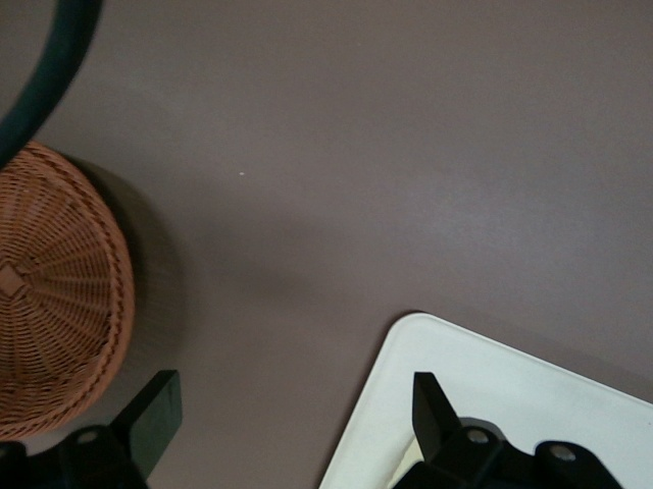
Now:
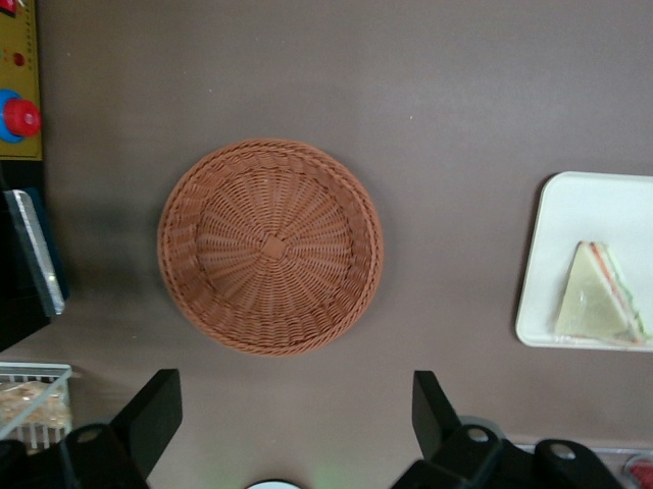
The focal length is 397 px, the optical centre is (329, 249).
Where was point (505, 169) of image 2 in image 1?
[350, 282]
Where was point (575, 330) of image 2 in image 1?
out of view
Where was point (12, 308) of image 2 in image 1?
out of view
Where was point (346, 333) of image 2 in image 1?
hidden
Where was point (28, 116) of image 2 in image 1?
out of view
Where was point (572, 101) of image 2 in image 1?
[461, 222]
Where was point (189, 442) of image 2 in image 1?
out of view
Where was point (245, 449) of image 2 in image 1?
out of view
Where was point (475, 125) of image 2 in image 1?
[324, 211]
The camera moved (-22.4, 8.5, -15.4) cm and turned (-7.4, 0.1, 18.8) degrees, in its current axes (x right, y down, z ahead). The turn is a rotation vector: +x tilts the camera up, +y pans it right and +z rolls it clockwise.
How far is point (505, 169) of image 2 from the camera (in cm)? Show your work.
In image 1: (350, 282)
Lens distortion: small
With the camera's turn undone = (350, 282) rotated by (7.4, -0.1, -18.8) degrees = (350, 223)
Shift in x = 350 - 505 = -155 px
Pixels from centre = 350 - 329 = 21 px
Depth = (focal length × move right - pixels from centre × move ahead) / shift = (397 × (-22.4) - 21 × (-15.4)) / (-155) = (-8892.8 - (-323.4)) / (-155) = -8569.4 / (-155) = 55.3 cm
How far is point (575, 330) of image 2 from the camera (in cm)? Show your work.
In image 1: out of view, so can't triangulate
Depth ≈ 60.9 cm
